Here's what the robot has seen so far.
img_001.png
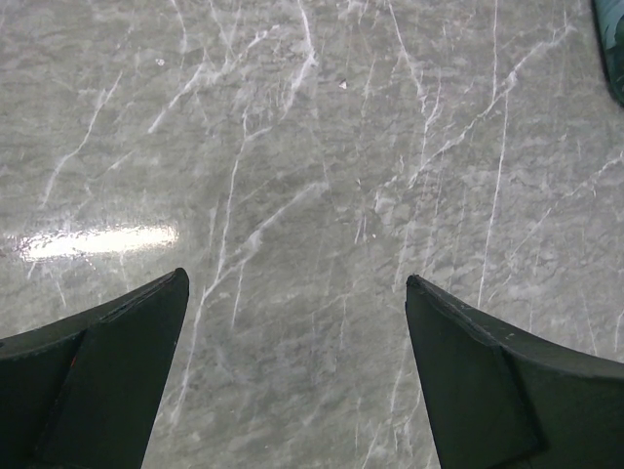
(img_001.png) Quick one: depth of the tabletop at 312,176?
Approx. 14.7 inches
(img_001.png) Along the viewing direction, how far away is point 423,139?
Approx. 16.5 inches
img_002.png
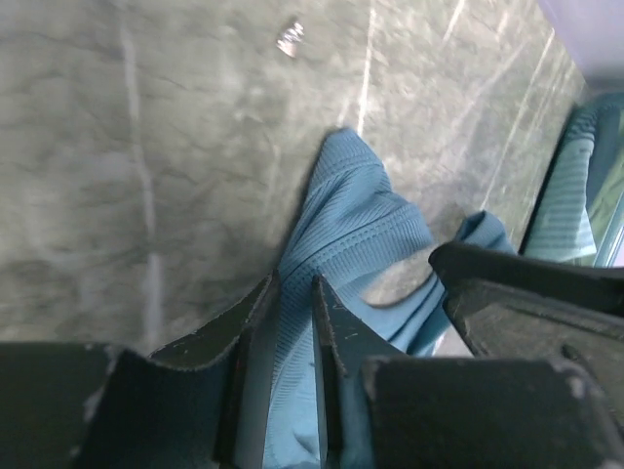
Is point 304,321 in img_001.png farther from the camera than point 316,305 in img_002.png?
Yes
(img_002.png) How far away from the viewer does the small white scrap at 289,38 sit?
Approx. 5.1 inches
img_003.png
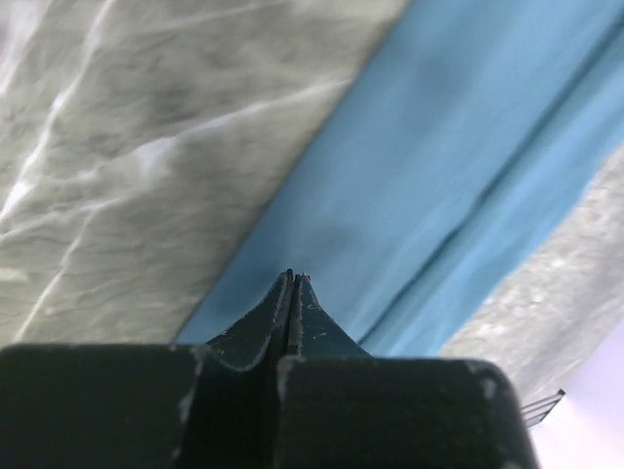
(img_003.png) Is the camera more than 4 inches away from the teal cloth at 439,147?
Yes
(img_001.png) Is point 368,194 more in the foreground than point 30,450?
No
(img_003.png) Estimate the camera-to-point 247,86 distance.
Approx. 4.7 inches
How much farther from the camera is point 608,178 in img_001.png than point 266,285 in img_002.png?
14.9 inches
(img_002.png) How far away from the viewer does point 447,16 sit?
Approx. 7.6 inches
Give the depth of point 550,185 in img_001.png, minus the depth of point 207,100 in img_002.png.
13.9 inches
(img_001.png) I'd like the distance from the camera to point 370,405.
Approx. 14.4 inches
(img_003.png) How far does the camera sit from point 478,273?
Approx. 9.7 inches
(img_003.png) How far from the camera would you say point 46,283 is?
Approx. 4.8 inches
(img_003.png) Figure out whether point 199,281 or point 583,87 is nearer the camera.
Point 199,281
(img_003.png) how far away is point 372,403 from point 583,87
Approx. 9.2 inches
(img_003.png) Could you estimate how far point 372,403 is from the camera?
Approx. 1.2 inches
